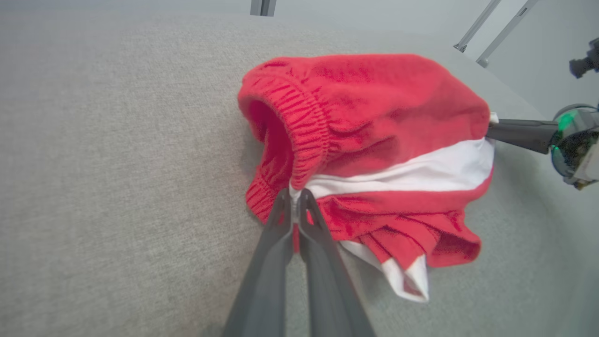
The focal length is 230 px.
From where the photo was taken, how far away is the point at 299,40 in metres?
0.284

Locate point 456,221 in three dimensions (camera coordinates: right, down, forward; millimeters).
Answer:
(101, 27, 146)

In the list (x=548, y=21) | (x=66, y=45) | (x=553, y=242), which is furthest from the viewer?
(x=548, y=21)

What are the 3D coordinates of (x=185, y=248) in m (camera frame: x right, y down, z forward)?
(-0.057, 0.035, 0.114)

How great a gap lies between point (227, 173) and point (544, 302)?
26.8cm

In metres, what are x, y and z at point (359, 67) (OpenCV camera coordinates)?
(0.034, -0.064, 0.130)

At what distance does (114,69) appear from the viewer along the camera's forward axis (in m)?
0.168

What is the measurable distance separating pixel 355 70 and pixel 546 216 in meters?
0.270

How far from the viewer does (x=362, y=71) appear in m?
0.131

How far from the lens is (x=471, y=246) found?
14.0 cm

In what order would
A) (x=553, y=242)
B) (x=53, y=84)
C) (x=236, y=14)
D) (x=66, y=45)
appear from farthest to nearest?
(x=236, y=14) > (x=553, y=242) > (x=66, y=45) > (x=53, y=84)

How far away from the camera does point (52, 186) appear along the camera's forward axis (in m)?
0.111

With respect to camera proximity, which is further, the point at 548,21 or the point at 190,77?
the point at 548,21

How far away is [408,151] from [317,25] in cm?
28.6

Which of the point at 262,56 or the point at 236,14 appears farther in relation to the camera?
the point at 236,14

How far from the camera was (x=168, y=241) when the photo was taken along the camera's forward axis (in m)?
0.113

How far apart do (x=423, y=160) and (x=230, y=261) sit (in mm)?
136

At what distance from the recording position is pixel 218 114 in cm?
16.7

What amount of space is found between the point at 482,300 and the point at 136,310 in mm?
210

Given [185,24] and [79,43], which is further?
[185,24]

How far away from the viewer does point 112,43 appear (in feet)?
0.620

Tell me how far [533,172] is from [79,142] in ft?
1.407

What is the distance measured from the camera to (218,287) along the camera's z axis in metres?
0.110
